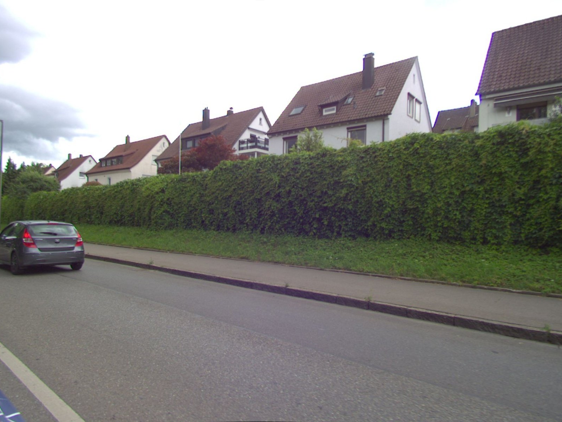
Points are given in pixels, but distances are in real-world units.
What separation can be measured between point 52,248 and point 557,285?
36.9 feet

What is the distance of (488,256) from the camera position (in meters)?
8.76

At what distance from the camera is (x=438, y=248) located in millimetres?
9736

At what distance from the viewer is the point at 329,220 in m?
12.0

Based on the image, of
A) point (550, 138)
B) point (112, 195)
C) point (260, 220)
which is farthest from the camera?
point (112, 195)

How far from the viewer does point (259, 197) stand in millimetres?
14120

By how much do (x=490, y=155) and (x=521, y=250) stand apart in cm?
242

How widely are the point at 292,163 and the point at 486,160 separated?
6.28 m

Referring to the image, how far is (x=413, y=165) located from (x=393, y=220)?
1682 millimetres

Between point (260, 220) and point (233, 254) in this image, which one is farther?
point (260, 220)

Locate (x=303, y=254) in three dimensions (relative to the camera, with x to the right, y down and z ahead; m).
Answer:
(0.70, 1.35, 11.29)

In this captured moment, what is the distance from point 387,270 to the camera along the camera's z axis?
8.93 m

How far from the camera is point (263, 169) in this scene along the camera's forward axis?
1406 centimetres

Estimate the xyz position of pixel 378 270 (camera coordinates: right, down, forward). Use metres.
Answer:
(2.49, 1.47, 9.11)

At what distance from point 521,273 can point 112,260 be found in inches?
480

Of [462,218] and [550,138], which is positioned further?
[462,218]

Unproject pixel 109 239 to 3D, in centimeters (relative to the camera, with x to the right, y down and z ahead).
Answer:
(-933, 152, 1859)

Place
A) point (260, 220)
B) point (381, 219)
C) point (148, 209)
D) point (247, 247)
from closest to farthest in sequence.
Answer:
1. point (381, 219)
2. point (247, 247)
3. point (260, 220)
4. point (148, 209)

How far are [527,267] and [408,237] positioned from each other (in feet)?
10.5

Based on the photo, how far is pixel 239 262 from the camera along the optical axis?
11.2 meters

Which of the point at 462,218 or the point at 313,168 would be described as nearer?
the point at 462,218

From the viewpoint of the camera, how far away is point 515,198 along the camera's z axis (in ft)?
29.5

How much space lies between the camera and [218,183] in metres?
15.8
